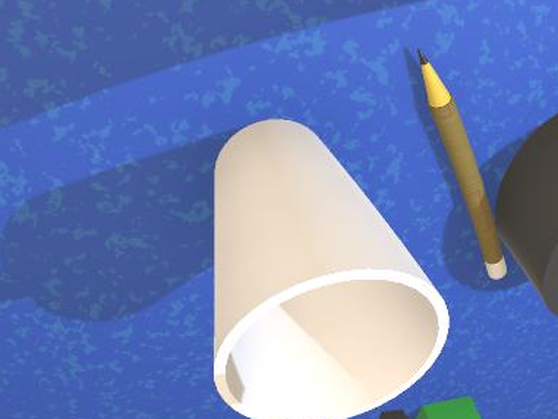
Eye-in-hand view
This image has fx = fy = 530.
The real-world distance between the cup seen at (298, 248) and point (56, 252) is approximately 13.3 centimeters.
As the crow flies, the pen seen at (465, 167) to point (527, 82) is 4.8 centimeters.
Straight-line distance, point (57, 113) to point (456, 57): 15.4 centimeters.
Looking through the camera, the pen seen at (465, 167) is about 22.0 centimeters away.
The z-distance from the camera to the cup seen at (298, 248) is 13.0 centimeters.
